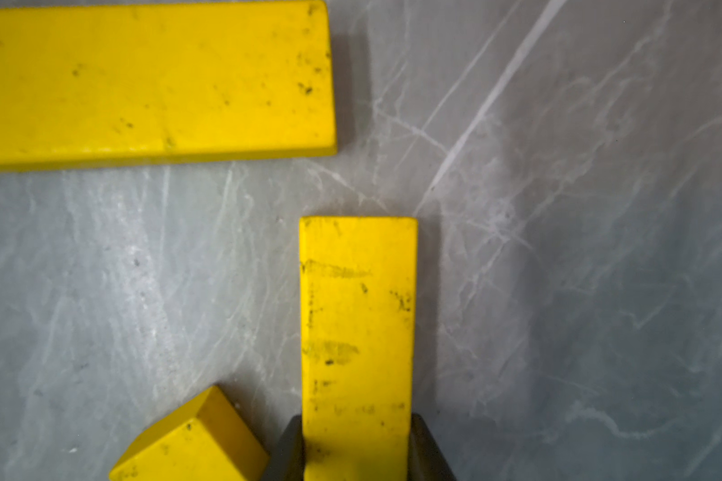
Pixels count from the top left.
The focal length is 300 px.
(1) Are my finger tips less than 70mm off from the yellow block seen at [356, 313]? Reply YES or NO.
Solution: YES
